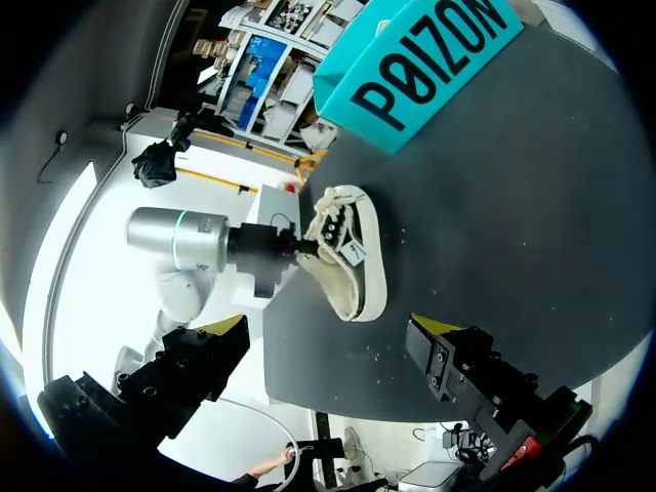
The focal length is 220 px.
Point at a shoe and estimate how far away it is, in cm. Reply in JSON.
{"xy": [346, 267], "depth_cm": 30.4}
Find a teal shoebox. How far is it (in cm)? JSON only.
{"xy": [359, 87], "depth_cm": 24.5}
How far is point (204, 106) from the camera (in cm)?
200.2
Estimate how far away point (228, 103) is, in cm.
197.9
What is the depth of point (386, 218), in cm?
34.2
